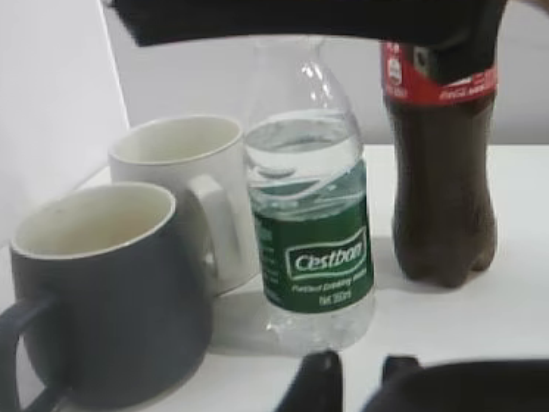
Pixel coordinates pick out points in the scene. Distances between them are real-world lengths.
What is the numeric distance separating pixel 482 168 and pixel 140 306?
0.196 meters

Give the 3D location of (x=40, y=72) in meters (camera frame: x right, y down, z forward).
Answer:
(-0.180, -0.103, 0.586)

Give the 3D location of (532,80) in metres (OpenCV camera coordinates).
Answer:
(0.217, -0.106, 0.595)

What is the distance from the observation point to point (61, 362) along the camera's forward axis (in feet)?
1.121

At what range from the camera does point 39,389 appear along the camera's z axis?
37.9cm

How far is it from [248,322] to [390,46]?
17.1 cm

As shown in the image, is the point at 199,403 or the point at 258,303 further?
the point at 258,303

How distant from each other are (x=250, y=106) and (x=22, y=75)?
0.284 m

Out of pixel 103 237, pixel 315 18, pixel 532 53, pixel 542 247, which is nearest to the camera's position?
pixel 315 18

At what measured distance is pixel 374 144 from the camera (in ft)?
2.158

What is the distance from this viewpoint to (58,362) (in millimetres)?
342

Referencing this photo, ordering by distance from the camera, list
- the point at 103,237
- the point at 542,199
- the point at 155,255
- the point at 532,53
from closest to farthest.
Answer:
the point at 155,255
the point at 103,237
the point at 542,199
the point at 532,53

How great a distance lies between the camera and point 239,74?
67.0 cm

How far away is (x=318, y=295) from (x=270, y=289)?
0.027m

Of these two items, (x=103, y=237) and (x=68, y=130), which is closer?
(x=103, y=237)

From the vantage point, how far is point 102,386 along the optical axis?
0.347 meters

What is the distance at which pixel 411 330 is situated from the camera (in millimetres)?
380

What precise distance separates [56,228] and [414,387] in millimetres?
328

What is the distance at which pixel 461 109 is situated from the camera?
37.0cm

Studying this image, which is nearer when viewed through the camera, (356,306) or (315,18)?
(315,18)

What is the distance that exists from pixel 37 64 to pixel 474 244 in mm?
370

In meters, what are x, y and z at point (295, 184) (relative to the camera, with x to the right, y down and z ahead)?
(0.010, -0.010, 0.338)

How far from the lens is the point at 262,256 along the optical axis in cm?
36.7
